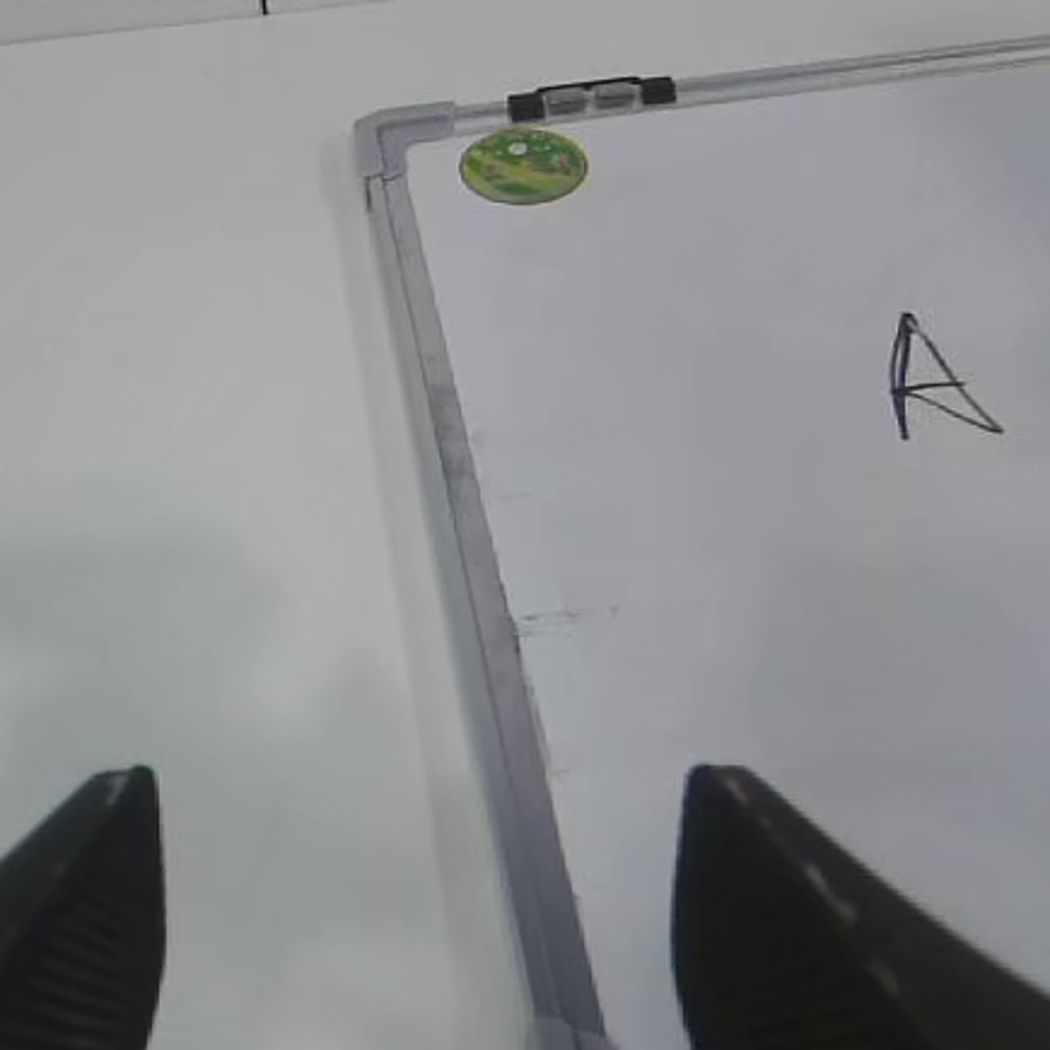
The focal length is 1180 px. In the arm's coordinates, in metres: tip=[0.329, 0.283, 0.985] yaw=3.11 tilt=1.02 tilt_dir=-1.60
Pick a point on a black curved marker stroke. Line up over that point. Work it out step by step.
Black curved marker stroke: at (908, 331)
Where the gripper would land: below the image
Offset right in the image ≈ 0.188 m
Offset up in the image ≈ 0.289 m
Image right, in the arm's axes = (cos(yaw), sin(yaw)) = (cos(3.11), sin(3.11)) = (-1.000, 0.032)
Image up, in the arm's axes = (-sin(yaw), cos(yaw)) = (-0.032, -1.000)
Move = offset right × image right + offset up × image up = 0.188 × (-1.000, 0.032) + 0.289 × (-0.032, -1.000) = (-0.197, -0.283) m
New position = tip + move = (0.329, 0.283) + (-0.197, -0.283) = (0.132, 0.000) m
Length of the move = √((-0.197)² + (-0.283)²) = 0.345 m
Lined up before moving (within 0.02 m)? 0.345 ≥ 0.02, so no
